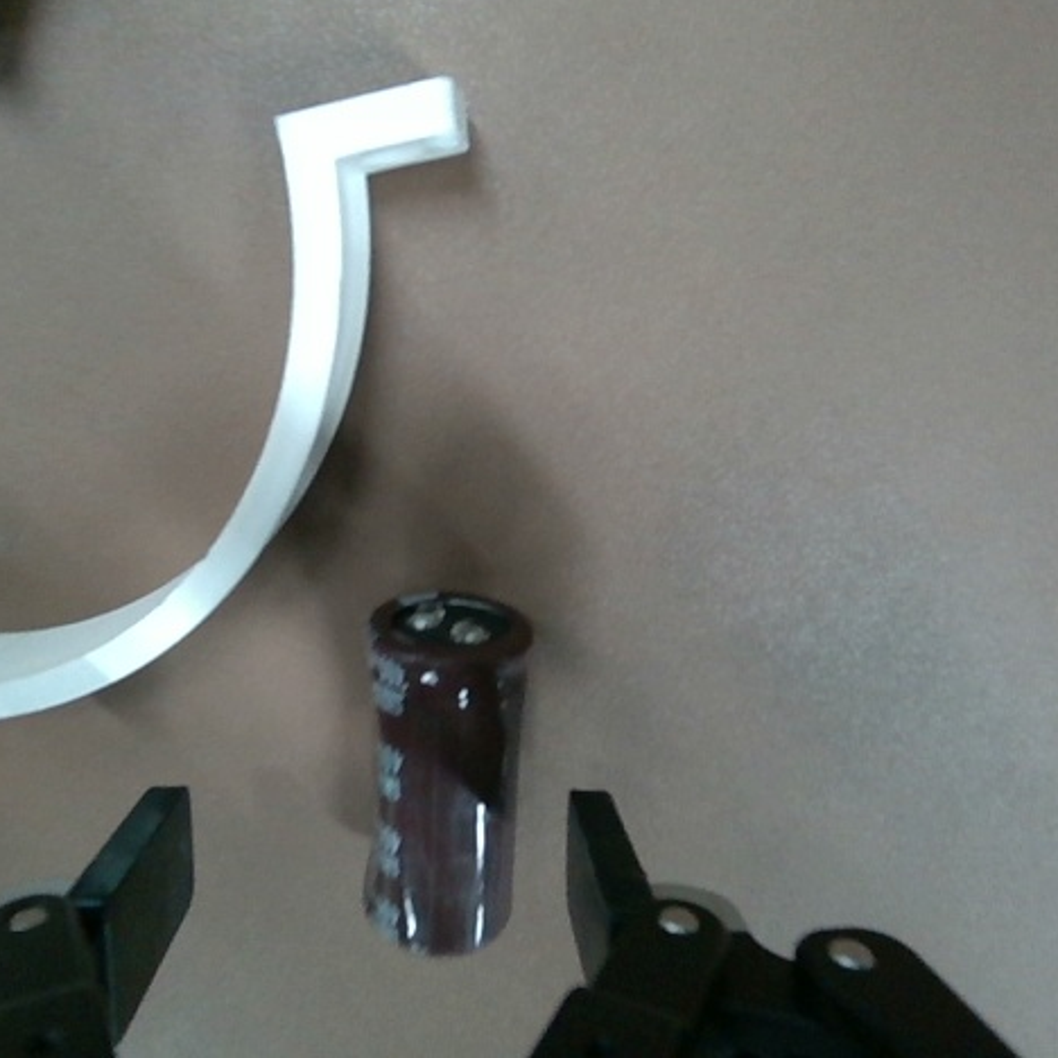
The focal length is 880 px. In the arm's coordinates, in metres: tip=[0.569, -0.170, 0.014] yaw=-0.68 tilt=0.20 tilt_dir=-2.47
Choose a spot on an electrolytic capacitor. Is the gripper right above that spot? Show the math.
Electrolytic capacitor: pixel (446, 769)
Going straight down, the gripper lands at: (377, 856)
Error right in the picture: about 0.014 m
Error up in the picture: about 0.024 m
Picture right, in the arm's axes = (cos(yaw), sin(yaw)) = (cos(-0.68), sin(-0.68)) = (0.778, -0.629)
Picture up, in the arm's axes = (-sin(yaw), cos(yaw)) = (0.629, 0.778)
Move = error right * picture right + error up * picture up = 0.014 * (0.778, -0.629) + 0.024 * (0.629, 0.778) = (0.026, 0.010) m
New position = tip + move = (0.569, -0.170) + (0.026, 0.010) = (0.595, -0.160) m
Distance to move = sqrt(0.026^2 + 0.010^2) = 0.028 m
Lined up (within 0.02 m)? 0.028 >= 0.02, so no
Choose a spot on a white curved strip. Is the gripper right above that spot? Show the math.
White curved strip: pixel (270, 473)
Going straight down, the gripper lands at: (377, 856)
Error right in the picture: about -0.013 m
Error up in the picture: about 0.075 m
Picture right, in the arm's axes = (cos(yaw), sin(yaw)) = (cos(-0.68), sin(-0.68)) = (0.778, -0.629)
Picture up, in the arm's axes = (-sin(yaw), cos(yaw)) = (0.629, 0.778)
Move = error right * picture right + error up * picture up = -0.013 * (0.778, -0.629) + 0.075 * (0.629, 0.778) = (0.037, 0.067) m
New position = tip + move = (0.569, -0.170) + (0.037, 0.067) = (0.606, -0.103) m
Distance to move = sqrt(0.037^2 + 0.067^2) = 0.077 m
Lined up (within 0.02 m)? 0.077 >= 0.02, so no
